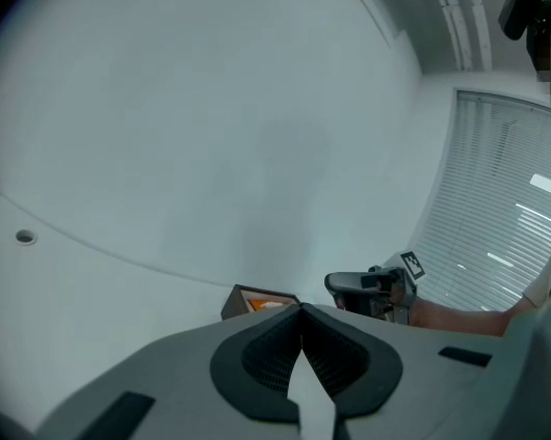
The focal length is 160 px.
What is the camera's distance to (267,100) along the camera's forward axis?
377 millimetres

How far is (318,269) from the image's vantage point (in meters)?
0.628

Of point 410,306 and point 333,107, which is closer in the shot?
point 410,306

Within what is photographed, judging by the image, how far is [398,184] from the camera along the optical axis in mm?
641

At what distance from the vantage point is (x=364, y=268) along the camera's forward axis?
0.708 meters

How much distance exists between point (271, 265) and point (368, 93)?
80.7 cm

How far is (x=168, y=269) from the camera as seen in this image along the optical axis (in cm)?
40.3

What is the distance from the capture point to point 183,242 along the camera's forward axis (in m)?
0.400

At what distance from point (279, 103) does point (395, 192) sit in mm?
667

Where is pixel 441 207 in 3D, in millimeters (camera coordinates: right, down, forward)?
(747, -69, 490)

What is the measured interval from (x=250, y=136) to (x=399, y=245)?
29.09 inches

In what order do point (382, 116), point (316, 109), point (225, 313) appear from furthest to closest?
point (382, 116) → point (316, 109) → point (225, 313)

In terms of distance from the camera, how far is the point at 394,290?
0.652 feet

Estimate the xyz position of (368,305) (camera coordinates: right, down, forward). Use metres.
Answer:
(0.156, 0.147, 0.218)

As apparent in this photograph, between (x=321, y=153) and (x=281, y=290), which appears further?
(x=281, y=290)

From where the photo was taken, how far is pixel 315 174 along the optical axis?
0.510 metres

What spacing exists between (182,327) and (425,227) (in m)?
0.932

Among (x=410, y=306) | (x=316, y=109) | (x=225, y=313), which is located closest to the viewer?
(x=410, y=306)

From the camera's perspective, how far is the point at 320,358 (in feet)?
0.241

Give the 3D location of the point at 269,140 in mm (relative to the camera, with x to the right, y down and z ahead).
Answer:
(-19, -224, 420)

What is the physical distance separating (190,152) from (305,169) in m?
0.333

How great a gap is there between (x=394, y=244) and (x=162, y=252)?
88.1 centimetres

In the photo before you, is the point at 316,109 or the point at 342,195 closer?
the point at 316,109
